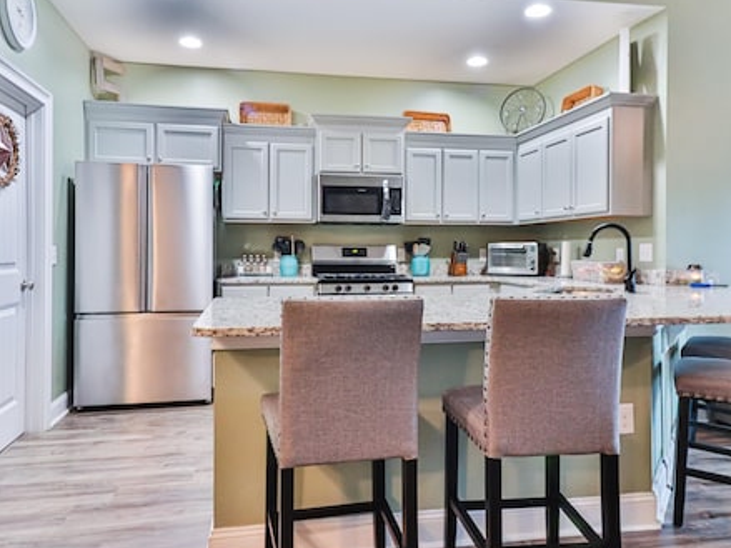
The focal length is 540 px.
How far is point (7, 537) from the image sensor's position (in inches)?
83.2

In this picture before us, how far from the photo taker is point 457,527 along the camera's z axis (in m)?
2.05

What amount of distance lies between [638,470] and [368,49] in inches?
129

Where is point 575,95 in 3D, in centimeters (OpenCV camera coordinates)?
(149, -127, 381)

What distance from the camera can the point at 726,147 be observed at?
132 inches

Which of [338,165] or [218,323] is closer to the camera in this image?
[218,323]

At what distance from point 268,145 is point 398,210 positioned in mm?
1192

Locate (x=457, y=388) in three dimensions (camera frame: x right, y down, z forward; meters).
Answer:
(0.32, 0.40, 1.93)

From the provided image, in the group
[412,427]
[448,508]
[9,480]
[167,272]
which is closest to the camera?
[412,427]

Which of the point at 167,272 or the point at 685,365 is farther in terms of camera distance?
the point at 167,272

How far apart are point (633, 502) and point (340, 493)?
1.18m

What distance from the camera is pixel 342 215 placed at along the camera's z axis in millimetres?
4427

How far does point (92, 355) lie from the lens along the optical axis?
12.1 ft

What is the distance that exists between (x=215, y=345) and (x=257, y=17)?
2.55 meters

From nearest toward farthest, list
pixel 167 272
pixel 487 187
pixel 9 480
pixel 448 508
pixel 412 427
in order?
pixel 412 427 → pixel 448 508 → pixel 9 480 → pixel 167 272 → pixel 487 187

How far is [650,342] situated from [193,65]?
12.9 ft

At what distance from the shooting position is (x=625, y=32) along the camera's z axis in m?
3.53

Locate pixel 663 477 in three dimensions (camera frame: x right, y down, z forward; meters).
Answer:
(1.26, 0.86, 2.34)

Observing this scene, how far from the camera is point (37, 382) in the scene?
10.8ft

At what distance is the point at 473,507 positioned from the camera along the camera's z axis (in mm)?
1803

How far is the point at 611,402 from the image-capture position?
1602mm

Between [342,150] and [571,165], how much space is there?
177 centimetres

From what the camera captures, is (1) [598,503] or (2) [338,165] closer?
(1) [598,503]
